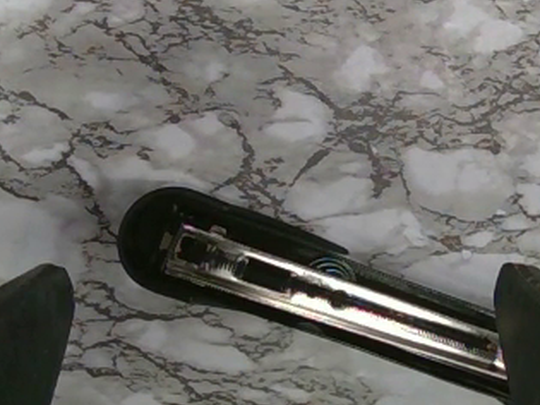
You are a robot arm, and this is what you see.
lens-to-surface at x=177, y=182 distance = 211 millimetres.
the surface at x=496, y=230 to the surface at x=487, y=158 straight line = 24 millimetres.
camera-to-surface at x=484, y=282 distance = 240 millimetres.
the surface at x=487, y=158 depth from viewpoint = 233 millimetres.
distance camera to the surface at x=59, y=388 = 212 millimetres.
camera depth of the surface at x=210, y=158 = 212 millimetres.
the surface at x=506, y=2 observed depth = 226 millimetres.
